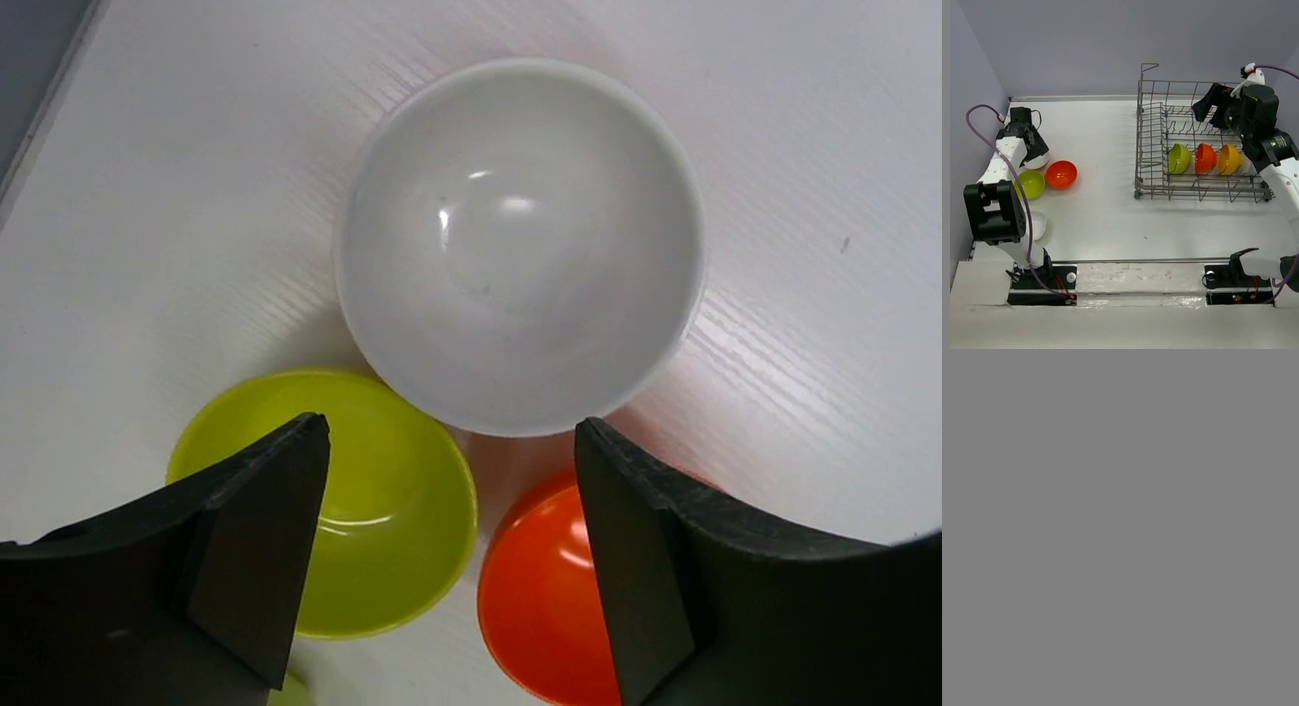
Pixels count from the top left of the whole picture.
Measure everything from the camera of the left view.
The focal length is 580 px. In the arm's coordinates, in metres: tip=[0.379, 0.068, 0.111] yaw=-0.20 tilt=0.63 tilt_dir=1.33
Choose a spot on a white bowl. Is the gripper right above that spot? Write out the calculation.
White bowl: pixel (519, 243)
Going straight down, the gripper lands at: (454, 359)
Gap right in the image ≈ 0.025 m
Gap up in the image ≈ 0.041 m
Image right, in the arm's axes = (cos(yaw), sin(yaw)) = (cos(-0.20), sin(-0.20)) = (0.980, -0.199)
Image up, in the arm's axes = (-sin(yaw), cos(yaw)) = (0.199, 0.980)
Move = gap right × image right + gap up × image up = 0.025 × (0.980, -0.199) + 0.041 × (0.199, 0.980) = (0.033, 0.035) m
New position = tip + move = (0.379, 0.068) + (0.033, 0.035) = (0.412, 0.103) m
Distance to move = √(0.033² + 0.035²) = 0.048 m
Lined up (within 0.02 m)? 0.048 ≥ 0.02, so no
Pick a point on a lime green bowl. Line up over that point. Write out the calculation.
Lime green bowl: pixel (355, 502)
Going straight down, the gripper lands at: (454, 359)
Gap right in the image ≈ -0.045 m
Gap up in the image ≈ -0.072 m
Image right, in the arm's axes = (cos(yaw), sin(yaw)) = (cos(-0.20), sin(-0.20)) = (0.980, -0.199)
Image up, in the arm's axes = (-sin(yaw), cos(yaw)) = (0.199, 0.980)
Move = gap right × image right + gap up × image up = -0.045 × (0.980, -0.199) + (-0.072) × (0.199, 0.980) = (-0.058, -0.062) m
New position = tip + move = (0.379, 0.068) + (-0.058, -0.062) = (0.321, 0.006) m
Distance to move = √((-0.058)² + (-0.062)²) = 0.085 m
Lined up already (within 0.02 m)? 0.085 ≥ 0.02, so no
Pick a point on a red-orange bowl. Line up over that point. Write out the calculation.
Red-orange bowl: pixel (553, 604)
Going straight down, the gripper lands at: (454, 359)
Gap right in the image ≈ 0.043 m
Gap up in the image ≈ -0.115 m
Image right, in the arm's axes = (cos(yaw), sin(yaw)) = (cos(-0.20), sin(-0.20)) = (0.980, -0.199)
Image up, in the arm's axes = (-sin(yaw), cos(yaw)) = (0.199, 0.980)
Move = gap right × image right + gap up × image up = 0.043 × (0.980, -0.199) + (-0.115) × (0.199, 0.980) = (0.019, -0.121) m
New position = tip + move = (0.379, 0.068) + (0.019, -0.121) = (0.398, -0.053) m
Distance to move = √(0.019² + (-0.121)²) = 0.122 m
Lined up already (within 0.02 m)? 0.122 ≥ 0.02, so no
